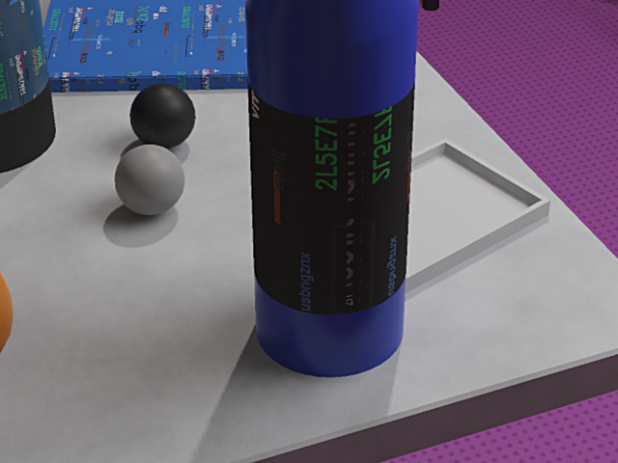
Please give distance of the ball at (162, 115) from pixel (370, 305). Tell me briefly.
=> Around 8.8 in, point to point.
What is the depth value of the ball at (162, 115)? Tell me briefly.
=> 33.4 in, roughly.
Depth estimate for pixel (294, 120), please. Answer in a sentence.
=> I'd say 24.6 in.
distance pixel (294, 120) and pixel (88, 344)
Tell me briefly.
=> Around 7.2 in, point to point.
